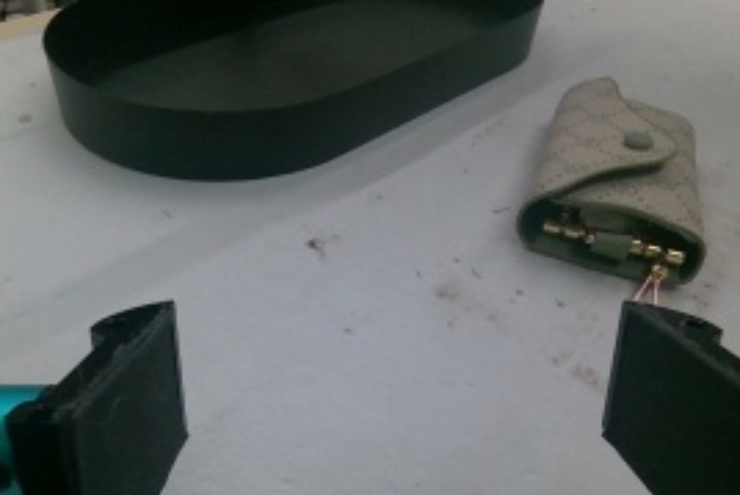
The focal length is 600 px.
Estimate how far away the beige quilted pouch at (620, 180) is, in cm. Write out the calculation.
Actual size ≈ 5.8 cm
Opposite edges: (545, 155), (700, 207)
Size in the image = sqrt((700 - 545)^2 + (207 - 155)^2) = 163 px
Depth = focal length * actual size / size in the image = 600 * 5.8 / 163 = 21.3 cm
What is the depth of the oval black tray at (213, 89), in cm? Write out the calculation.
Actual size ≈ 19.5 cm
Opposite edges: (56, 89), (468, 89)
Size in the image = 468 - 56 = 412 px
Depth = focal length * actual size / size in the image = 600 * 19.5 / 412 = 28.4 cm
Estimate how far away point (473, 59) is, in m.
0.302
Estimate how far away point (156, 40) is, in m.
0.322
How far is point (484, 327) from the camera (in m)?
0.196
